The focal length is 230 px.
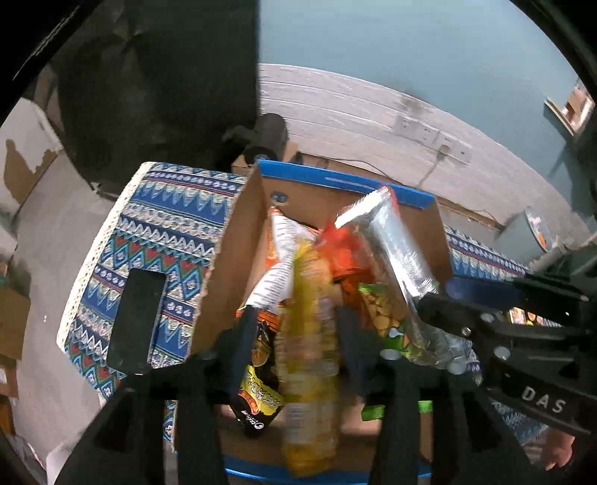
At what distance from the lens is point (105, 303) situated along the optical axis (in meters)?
0.256

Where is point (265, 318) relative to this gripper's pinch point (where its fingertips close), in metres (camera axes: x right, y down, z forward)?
(-0.032, 0.034, 0.098)

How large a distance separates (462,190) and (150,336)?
1153 millimetres

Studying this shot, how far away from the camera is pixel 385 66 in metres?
0.504

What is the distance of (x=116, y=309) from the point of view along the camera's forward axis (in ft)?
0.844

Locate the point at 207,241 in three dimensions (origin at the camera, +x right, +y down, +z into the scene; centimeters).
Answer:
(-13.3, -1.6, 32.2)

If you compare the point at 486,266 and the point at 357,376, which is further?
the point at 486,266

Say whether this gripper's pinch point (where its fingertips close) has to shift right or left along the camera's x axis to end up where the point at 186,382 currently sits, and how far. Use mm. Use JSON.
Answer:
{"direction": "left", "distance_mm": 37}

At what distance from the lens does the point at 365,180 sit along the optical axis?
0.817 ft

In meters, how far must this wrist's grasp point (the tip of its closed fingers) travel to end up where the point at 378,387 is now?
0.072

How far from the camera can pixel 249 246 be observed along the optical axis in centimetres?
27.9

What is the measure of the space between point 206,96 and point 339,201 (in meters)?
0.465

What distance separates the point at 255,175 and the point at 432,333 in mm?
237

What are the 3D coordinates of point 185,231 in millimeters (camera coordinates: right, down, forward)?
(-173, -32, 325)

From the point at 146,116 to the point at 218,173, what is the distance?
219 mm

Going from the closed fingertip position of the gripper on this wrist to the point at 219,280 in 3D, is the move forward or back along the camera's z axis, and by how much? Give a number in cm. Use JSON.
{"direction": "forward", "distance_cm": 6.6}

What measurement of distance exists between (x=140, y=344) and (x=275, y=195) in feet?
0.916

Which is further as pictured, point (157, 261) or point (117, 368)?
point (157, 261)

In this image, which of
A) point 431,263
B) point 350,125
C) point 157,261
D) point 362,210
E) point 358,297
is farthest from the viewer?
point 350,125

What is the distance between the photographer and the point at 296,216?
0.328m

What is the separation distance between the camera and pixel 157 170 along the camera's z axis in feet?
1.173

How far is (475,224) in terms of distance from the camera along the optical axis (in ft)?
2.875

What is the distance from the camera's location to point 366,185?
25.4 centimetres

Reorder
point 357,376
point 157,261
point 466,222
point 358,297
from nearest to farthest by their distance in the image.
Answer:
point 357,376 < point 358,297 < point 157,261 < point 466,222

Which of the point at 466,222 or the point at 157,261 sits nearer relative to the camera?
the point at 157,261

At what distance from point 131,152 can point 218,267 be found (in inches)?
17.68

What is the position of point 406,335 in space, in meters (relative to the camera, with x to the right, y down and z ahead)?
(0.086, 0.065, 0.156)
